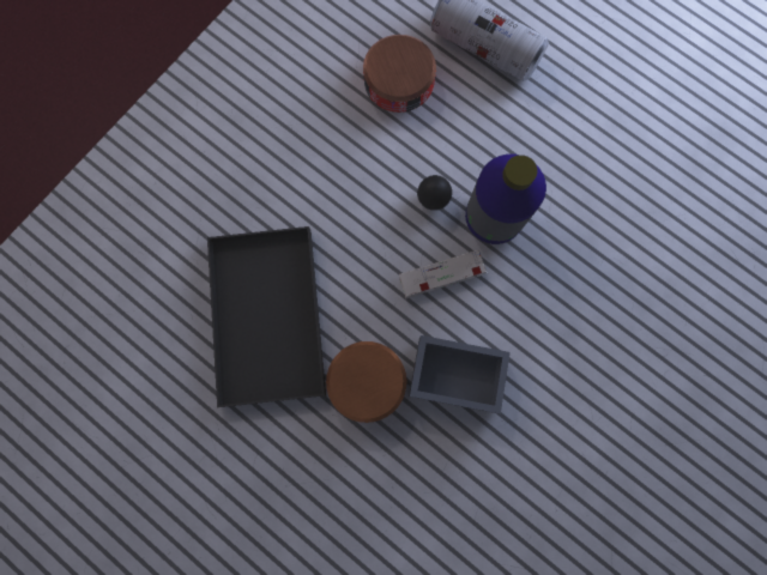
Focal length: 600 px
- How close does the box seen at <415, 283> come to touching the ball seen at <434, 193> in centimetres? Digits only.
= 6
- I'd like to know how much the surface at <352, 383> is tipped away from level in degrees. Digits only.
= 0
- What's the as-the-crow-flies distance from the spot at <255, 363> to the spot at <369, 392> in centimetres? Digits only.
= 14
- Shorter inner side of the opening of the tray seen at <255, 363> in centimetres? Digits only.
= 11
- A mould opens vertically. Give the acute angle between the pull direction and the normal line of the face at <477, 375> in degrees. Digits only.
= 0
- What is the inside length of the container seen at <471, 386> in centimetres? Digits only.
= 8
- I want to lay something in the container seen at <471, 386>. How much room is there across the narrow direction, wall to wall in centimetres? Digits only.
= 5
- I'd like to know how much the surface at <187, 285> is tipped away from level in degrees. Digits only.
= 0
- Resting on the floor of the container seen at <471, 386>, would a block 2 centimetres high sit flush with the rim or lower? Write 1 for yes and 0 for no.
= 1
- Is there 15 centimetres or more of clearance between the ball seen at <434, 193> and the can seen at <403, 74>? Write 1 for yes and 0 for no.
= 0
